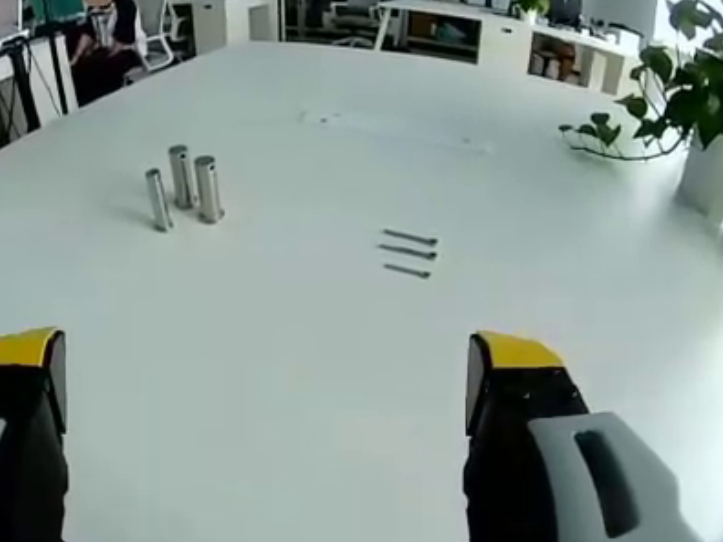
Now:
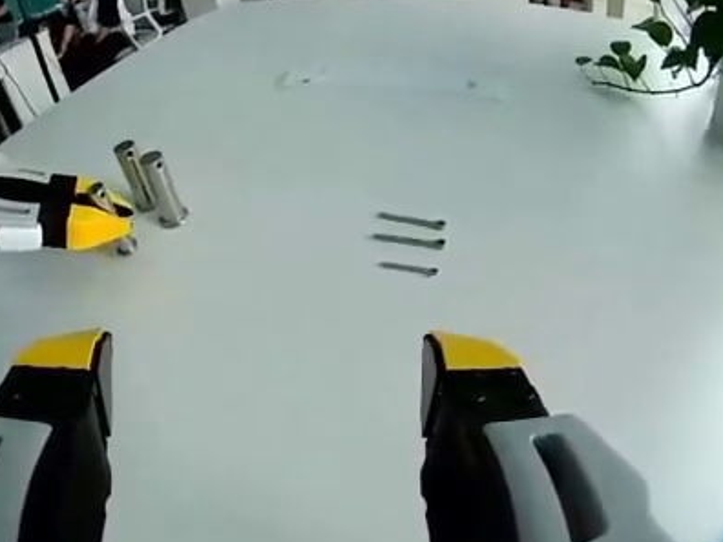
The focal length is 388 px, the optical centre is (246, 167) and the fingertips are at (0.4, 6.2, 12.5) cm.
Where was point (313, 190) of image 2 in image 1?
[329, 208]
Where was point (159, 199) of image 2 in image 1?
[204, 198]
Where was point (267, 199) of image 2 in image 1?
[292, 211]
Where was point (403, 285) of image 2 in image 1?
[402, 283]
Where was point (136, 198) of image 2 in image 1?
[177, 195]
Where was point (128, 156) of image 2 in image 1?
[181, 157]
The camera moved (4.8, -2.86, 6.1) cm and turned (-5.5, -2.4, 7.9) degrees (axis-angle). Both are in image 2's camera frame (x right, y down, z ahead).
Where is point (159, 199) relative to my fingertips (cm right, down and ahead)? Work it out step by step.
Same point in image 1: (204, 198)
Lens distortion: small
With the camera's turn undone = (204, 198) rotated by (5.5, 2.4, -7.9) degrees = (223, 165)
Disparity in x = 223 - 159 = 64 px
Pixels from centre = 223 - 246 = -23 px
Depth = (focal length · move right - pixels from centre · move ahead) / disparity = (388 · 4.8 - (-23) · 6.1) / 64 = (1862.4 - (-140.3)) / 64 = 2002.7 / 64 = 31.3 cm
Right of the camera ≈ -7.1 cm
Down from the camera ≈ 2.7 cm
Offset = (right, down, depth) - fingertips = (-7.1, 2.7, 31.3) - (0.4, 6.2, 12.5) = (-7.5, -3.5, 18.8) cm
If I closed now, would that point be between the fingertips? no
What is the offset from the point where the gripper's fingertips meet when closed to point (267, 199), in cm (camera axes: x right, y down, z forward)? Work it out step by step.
Same point in image 1: (292, 211)
Lens distortion: small
With the camera's turn undone = (292, 211) rotated by (5.5, 2.4, -7.9) degrees = (311, 166)
Disparity in x = 311 - 267 = 44 px
Pixels from centre = 311 - 246 = 65 px
Depth = (focal length · move right - pixels from centre · move ahead) / disparity = (388 · 4.8 - 65 · 6.1) / 44 = (1862.4 - 396.5) / 44 = 1465.9 / 44 = 33.3 cm
Right of the camera = (x - centre x) · depth / focal length = (267 - 246) · 33.3 / 388 = 1.8 cm
Down from the camera = (y - centre y) · depth / focal length = (199 - 167) · 33.3 / 388 = 2.7 cm
Offset = (right, down, depth) - fingertips = (1.8, 2.7, 33.3) - (0.4, 6.2, 12.5) = (1.4, -3.5, 20.8) cm
If I closed now, would that point be between the fingertips? no
